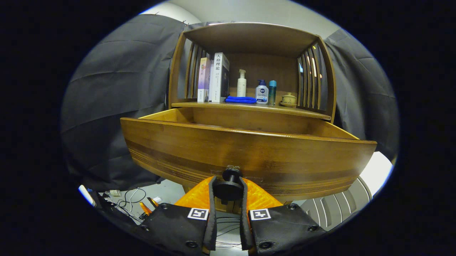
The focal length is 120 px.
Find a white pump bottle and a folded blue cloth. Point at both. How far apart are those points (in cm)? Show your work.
White pump bottle: at (242, 83), depth: about 50.4 cm
Folded blue cloth: at (241, 100), depth: about 47.6 cm
Offset across the image: about 10.7 cm
Depth offset = 50.4 - 47.6 = 2.8 cm
Total distance = sqrt(offset across the image^2 + depth offset^2) = sqrt(10.7^2 + 2.8^2) = 11.1 cm
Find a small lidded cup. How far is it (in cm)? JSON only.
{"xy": [288, 99], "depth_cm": 48.9}
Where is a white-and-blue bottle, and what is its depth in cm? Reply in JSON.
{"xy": [262, 92], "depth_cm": 49.5}
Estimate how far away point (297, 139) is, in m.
0.119
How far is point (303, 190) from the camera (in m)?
0.143
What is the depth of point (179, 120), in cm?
38.5
